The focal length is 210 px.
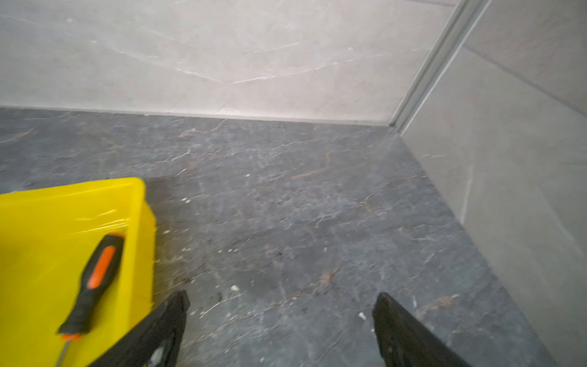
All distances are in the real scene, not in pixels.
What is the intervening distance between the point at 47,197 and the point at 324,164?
393 millimetres

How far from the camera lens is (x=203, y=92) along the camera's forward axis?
1.488ft

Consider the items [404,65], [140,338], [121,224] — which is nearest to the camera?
[140,338]

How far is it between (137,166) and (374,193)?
423 mm

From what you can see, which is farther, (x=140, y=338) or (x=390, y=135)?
(x=390, y=135)

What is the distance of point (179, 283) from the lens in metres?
0.252

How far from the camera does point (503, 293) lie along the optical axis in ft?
0.971

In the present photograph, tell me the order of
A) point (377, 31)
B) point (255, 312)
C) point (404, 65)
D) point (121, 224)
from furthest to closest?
point (404, 65) > point (377, 31) > point (121, 224) > point (255, 312)

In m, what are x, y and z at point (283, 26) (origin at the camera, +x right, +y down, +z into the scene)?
(0.002, -0.278, 0.392)

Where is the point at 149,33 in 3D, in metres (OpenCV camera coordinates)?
(-0.240, -0.250, 0.370)

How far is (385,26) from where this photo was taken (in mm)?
415

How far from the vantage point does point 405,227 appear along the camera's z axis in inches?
13.55

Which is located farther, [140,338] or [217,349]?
[217,349]

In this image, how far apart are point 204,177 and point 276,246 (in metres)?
0.167

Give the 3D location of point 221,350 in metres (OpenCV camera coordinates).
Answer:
(-0.065, 0.167, 0.218)

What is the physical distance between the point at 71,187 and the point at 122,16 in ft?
0.968

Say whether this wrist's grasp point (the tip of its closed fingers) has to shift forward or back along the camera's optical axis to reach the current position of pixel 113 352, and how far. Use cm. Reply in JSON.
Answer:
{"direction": "back", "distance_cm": 3.4}

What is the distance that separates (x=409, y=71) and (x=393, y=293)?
464 millimetres

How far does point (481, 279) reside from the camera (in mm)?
306

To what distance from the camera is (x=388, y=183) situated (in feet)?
1.327

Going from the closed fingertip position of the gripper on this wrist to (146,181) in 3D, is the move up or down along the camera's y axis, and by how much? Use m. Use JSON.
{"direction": "up", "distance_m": 0.051}

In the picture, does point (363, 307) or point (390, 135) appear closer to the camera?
point (363, 307)

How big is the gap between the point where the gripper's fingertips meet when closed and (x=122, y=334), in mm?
151

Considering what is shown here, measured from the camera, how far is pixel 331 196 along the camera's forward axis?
36.6 cm

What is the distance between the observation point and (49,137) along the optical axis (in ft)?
1.202

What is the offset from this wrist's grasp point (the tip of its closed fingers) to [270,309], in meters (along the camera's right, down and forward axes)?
(-0.014, 0.092, 0.153)

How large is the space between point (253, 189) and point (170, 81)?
0.944 ft
